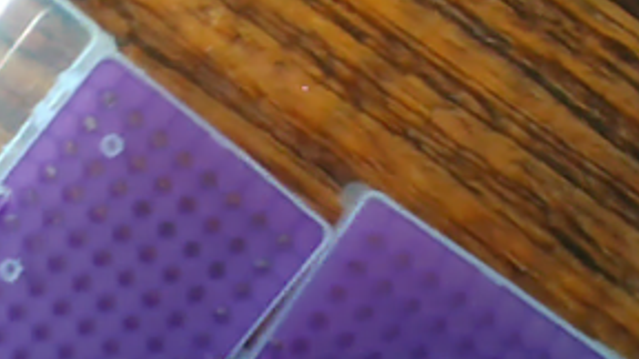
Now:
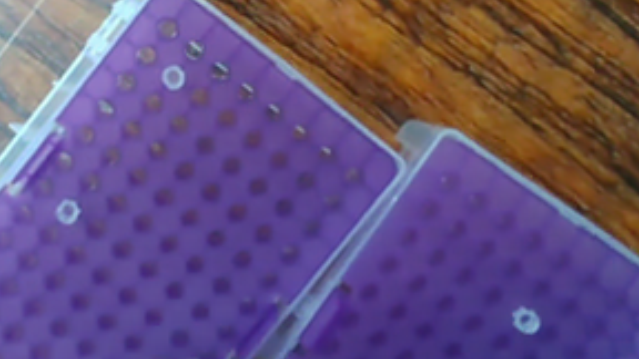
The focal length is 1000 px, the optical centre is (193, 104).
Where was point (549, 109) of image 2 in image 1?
[485, 172]
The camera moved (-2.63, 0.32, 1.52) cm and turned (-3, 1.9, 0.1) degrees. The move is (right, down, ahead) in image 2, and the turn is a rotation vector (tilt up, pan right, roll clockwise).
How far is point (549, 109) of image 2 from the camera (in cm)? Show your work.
Match in image 1: (485, 172)
Lens distortion: small
Corrected for the turn = (485, 172) rotated by (3, -1.9, -0.1) degrees = (449, 119)
Shift in x = 449 − 549 = -100 px
Pixels from centre = 449 − 193 = 256 px
Depth = (focal length × move right − pixels from centre × move ahead) ÷ shift = (1000 × (-2.63) − 256 × 1.52) ÷ (-100) = (-2630 − 389.12) ÷ (-100) = -3019.12 ÷ (-100) = 30.2 cm
